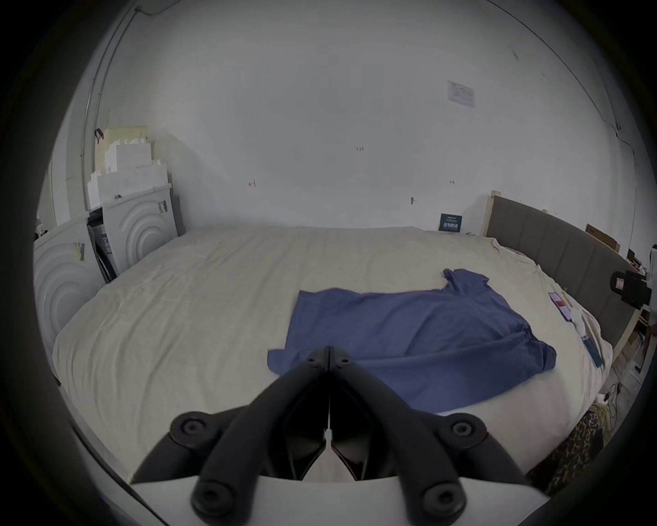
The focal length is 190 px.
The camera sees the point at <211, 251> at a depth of seventy-five centimetres.
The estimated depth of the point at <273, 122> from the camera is ninety centimetres.
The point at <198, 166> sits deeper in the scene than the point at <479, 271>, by thirty-nine centimetres.
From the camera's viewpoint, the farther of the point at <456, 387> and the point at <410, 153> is the point at <410, 153>.
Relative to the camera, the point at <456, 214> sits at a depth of one hundred nine centimetres.
